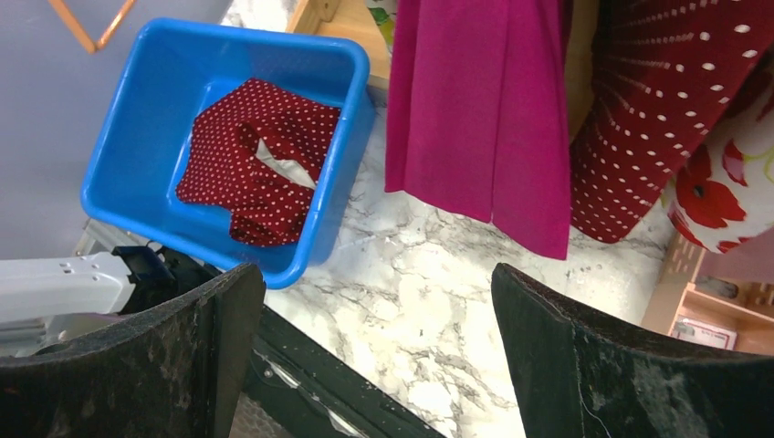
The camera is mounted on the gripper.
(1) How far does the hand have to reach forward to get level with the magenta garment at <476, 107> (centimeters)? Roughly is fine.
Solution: 11 cm ahead.
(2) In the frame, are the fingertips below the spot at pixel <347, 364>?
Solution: No.
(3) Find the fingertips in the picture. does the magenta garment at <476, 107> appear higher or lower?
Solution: In the picture, the magenta garment at <476, 107> appears higher than the fingertips.
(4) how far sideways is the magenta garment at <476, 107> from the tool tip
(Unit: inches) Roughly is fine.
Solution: 2 in right.
